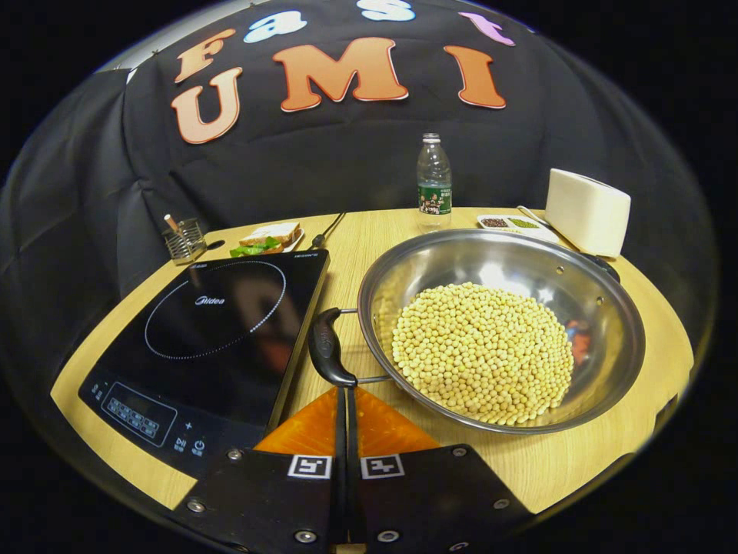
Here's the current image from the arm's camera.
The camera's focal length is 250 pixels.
Input: camera to pixel (447, 250) distance pls
Output: 304 mm or so.
Input: Depth-wise, how much farther is the sandwich at pixel (268, 236) than the black induction cooktop at pixel (211, 331)?
Output: Looks like 241 mm.
Input: Tell me the distance from the camera to pixel (366, 203).
Output: Pixel (366, 203) sits about 721 mm away.
Input: From the camera's point of view, is pixel (175, 295) more than 100 mm away? Write 1 for yes and 0 for no.
Output: 1
Input: How far into the scene is pixel (513, 232), counting from the camera?
Output: 291 mm or so.
Input: I'm wondering how far the black induction cooktop at pixel (211, 331) is from pixel (447, 250).
Output: Approximately 296 mm.
Input: Depth to pixel (222, 195), please.
Output: Roughly 698 mm.
Input: How distant is pixel (366, 203) from the sandwich at pixel (268, 236)?
Output: Estimated: 371 mm.
